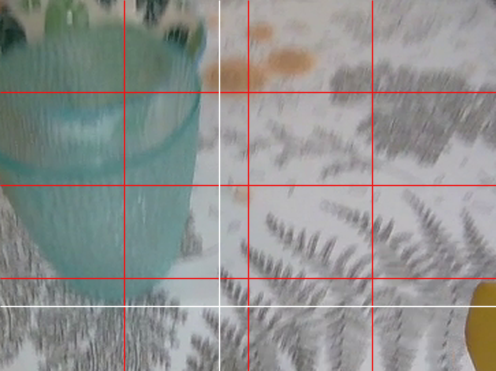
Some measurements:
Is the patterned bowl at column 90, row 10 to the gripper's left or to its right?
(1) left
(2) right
(1)
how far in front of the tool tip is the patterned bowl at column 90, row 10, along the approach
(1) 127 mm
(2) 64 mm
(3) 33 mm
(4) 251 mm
(4)
